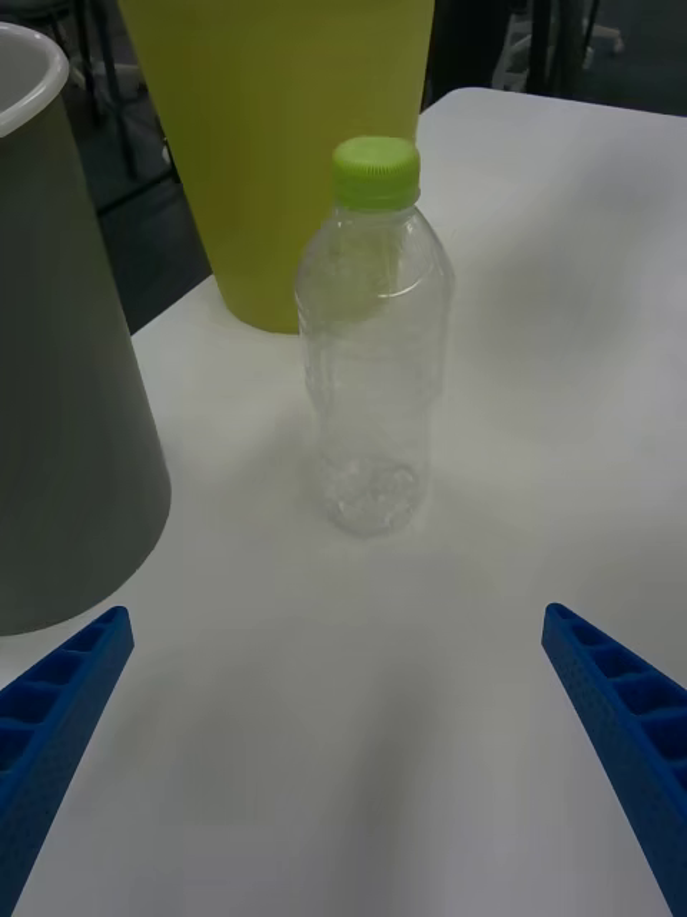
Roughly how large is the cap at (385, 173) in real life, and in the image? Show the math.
Real span ≈ 2.9 cm
Opposite edges: (334, 173), (418, 173)
Span in pixels = 418 − 334 = 84 px
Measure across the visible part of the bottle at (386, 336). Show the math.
Real span ≈ 6.4 cm
Opposite edges: (299, 326), (444, 344)
Span in pixels = √((444 − 299)² + (344 − 326)²) = 146 px
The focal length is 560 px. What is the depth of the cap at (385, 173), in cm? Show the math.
Distance from the camera = focal length × real span ÷ span in pixels = 560 × 2.9 ÷ 84 = 19.3 cm
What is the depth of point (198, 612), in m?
0.30
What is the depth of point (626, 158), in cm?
64.3
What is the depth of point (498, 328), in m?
0.45
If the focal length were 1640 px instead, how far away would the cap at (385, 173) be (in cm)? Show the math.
Distance from the camera = focal length × real span ÷ span in pixels = 1640 × 2.9 ÷ 84 = 56.6 cm
